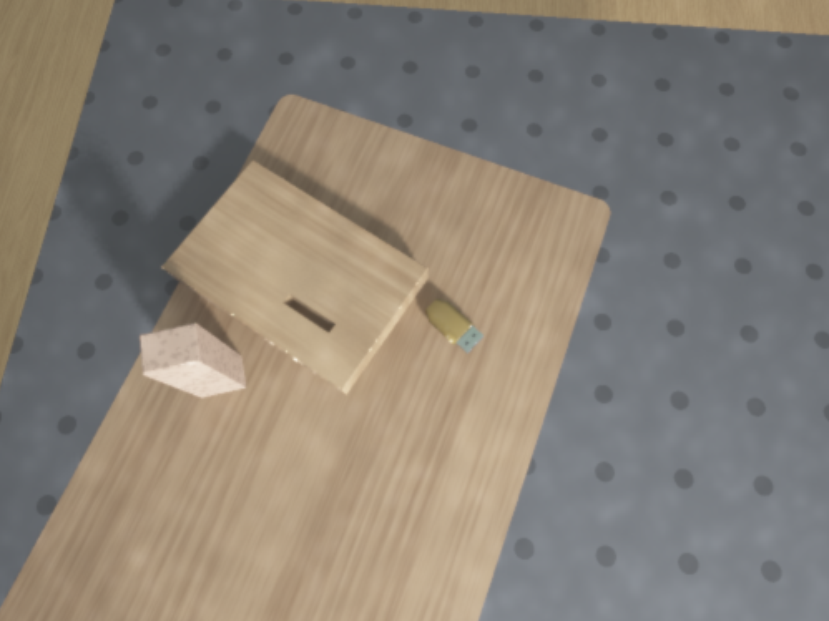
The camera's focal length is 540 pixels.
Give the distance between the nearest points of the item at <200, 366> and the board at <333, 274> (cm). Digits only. 1.5
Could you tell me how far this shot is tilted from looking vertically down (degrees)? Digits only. 17
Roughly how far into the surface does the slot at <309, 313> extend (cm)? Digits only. 1.1
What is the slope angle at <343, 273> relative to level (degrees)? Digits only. 0
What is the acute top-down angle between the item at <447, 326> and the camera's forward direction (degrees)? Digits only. 48
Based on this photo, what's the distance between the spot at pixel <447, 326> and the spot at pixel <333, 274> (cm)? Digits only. 7.2
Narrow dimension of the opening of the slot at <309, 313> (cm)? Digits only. 0.6
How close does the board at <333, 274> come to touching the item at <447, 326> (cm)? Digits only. 1.1
